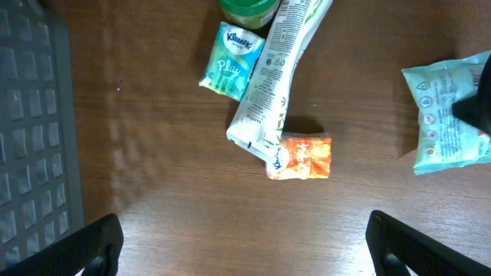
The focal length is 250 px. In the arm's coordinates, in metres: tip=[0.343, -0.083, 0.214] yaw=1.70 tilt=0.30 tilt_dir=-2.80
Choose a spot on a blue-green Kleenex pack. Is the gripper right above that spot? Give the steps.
Blue-green Kleenex pack: pixel (238, 47)
Spot straight below the gripper: (257, 142)
Gap right in the picture ~ -0.022 m
Gap up in the picture ~ 0.103 m
Picture right, in the arm's axes = (cos(yaw), sin(yaw)) = (cos(1.70), sin(1.70)) = (-0.129, 0.992)
Picture up, in the arm's axes = (-sin(yaw), cos(yaw)) = (-0.992, -0.129)
Move = gap right * picture right + gap up * picture up = -0.022 * (-0.129, 0.992) + 0.103 * (-0.992, -0.129) = (-0.099, -0.035) m
Target = tip + move = (0.343, -0.083) + (-0.099, -0.035) = (0.244, -0.118) m
Length of the move = sqrt((-0.099)**2 + (-0.035)**2) = 0.105 m
Lined up (within 0.02 m)? 0.105 >= 0.02, so no
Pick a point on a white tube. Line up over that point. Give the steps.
White tube: pixel (255, 130)
Spot straight below the gripper: (257, 142)
Gap right in the picture ~ -0.002 m
Gap up in the picture ~ 0.012 m
Picture right, in the arm's axes = (cos(yaw), sin(yaw)) = (cos(1.70), sin(1.70)) = (-0.129, 0.992)
Picture up, in the arm's axes = (-sin(yaw), cos(yaw)) = (-0.992, -0.129)
Move = gap right * picture right + gap up * picture up = -0.002 * (-0.129, 0.992) + 0.012 * (-0.992, -0.129) = (-0.012, -0.004) m
Target = tip + move = (0.343, -0.083) + (-0.012, -0.004) = (0.331, -0.087) m
Length of the move = sqrt((-0.012)**2 + (-0.004)**2) = 0.013 m
Already lined up (within 0.02 m)? 0.013 < 0.02, so yes
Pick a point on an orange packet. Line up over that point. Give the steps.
Orange packet: pixel (301, 161)
Spot straight below the gripper: (257, 142)
Gap right in the picture ~ 0.051 m
Gap up in the picture ~ -0.024 m
Picture right, in the arm's axes = (cos(yaw), sin(yaw)) = (cos(1.70), sin(1.70)) = (-0.129, 0.992)
Picture up, in the arm's axes = (-sin(yaw), cos(yaw)) = (-0.992, -0.129)
Move = gap right * picture right + gap up * picture up = 0.051 * (-0.129, 0.992) + (-0.024) * (-0.992, -0.129) = (0.017, 0.054) m
Target = tip + move = (0.343, -0.083) + (0.017, 0.054) = (0.360, -0.029) m
Length of the move = sqrt(0.017**2 + 0.054**2) = 0.057 m
Already lined up (within 0.02 m)? 0.057 >= 0.02, so no
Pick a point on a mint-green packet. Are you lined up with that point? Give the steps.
Mint-green packet: pixel (454, 146)
Spot straight below the gripper: (257, 142)
Gap right in the picture ~ 0.205 m
Gap up in the picture ~ 0.002 m
Picture right, in the arm's axes = (cos(yaw), sin(yaw)) = (cos(1.70), sin(1.70)) = (-0.129, 0.992)
Picture up, in the arm's axes = (-sin(yaw), cos(yaw)) = (-0.992, -0.129)
Move = gap right * picture right + gap up * picture up = 0.205 * (-0.129, 0.992) + 0.002 * (-0.992, -0.129) = (-0.028, 0.203) m
Target = tip + move = (0.343, -0.083) + (-0.028, 0.203) = (0.315, 0.120) m
Length of the move = sqrt((-0.028)**2 + 0.203**2) = 0.205 m
Lined up (within 0.02 m)? 0.205 >= 0.02, so no
